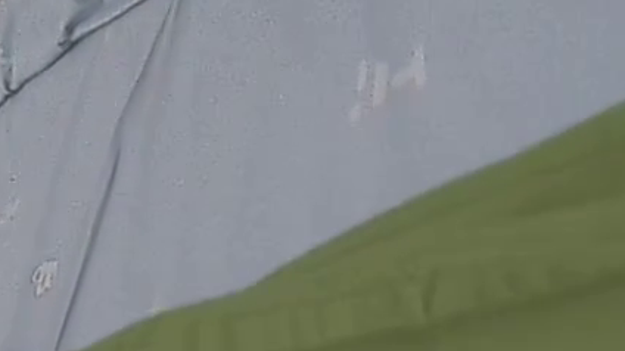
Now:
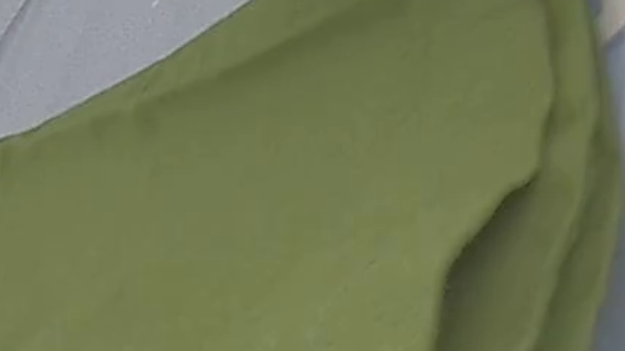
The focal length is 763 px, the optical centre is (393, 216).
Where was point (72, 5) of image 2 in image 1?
[216, 92]
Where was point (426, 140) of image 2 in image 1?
out of view
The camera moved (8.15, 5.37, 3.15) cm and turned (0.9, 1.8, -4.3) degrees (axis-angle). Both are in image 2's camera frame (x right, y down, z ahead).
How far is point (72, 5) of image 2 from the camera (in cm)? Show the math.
Same point in image 1: (216, 92)
Lens distortion: too large to triangulate
Depth ≈ 46.7 cm
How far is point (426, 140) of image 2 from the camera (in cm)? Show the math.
Same point in image 1: out of view, so can't triangulate
Depth ≈ 14.2 cm
